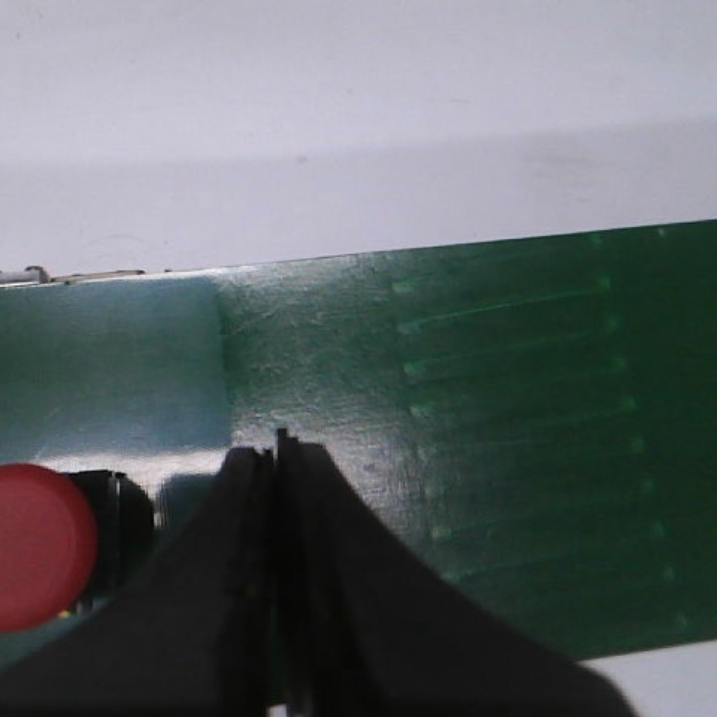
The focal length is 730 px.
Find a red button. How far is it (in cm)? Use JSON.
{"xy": [12, 545], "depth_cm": 16.2}
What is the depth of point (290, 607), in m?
0.103
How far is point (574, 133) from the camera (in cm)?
35.6
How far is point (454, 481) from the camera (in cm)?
25.0
